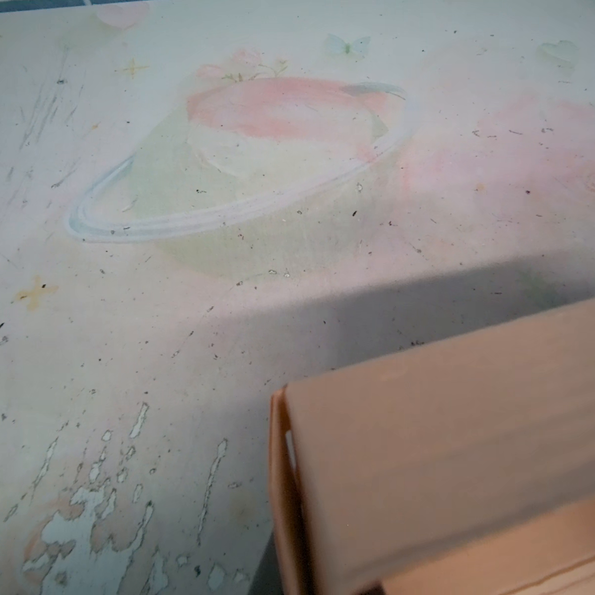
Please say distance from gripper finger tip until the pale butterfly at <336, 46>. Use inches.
14.7 inches
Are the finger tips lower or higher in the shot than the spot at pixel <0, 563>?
higher
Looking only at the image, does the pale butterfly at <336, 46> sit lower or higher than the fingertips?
higher
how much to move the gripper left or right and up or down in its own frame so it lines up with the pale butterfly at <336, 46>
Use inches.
right: 1.1 inches, then up: 6.6 inches
